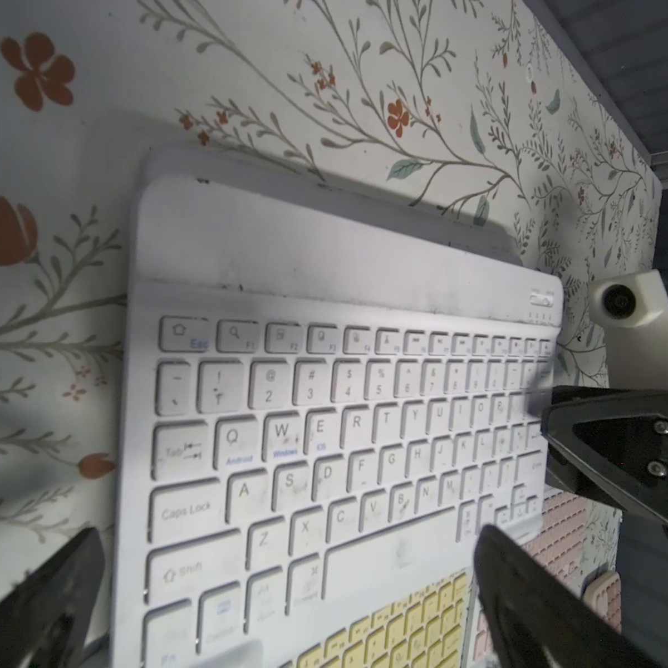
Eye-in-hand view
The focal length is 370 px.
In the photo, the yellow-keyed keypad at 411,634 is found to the right of the gripper.
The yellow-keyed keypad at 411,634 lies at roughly 0.226m from the camera.
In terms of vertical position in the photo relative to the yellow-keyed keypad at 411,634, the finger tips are further up.
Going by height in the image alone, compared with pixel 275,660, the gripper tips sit higher.
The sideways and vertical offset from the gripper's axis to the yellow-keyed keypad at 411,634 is 0.076m right and 0.166m down.
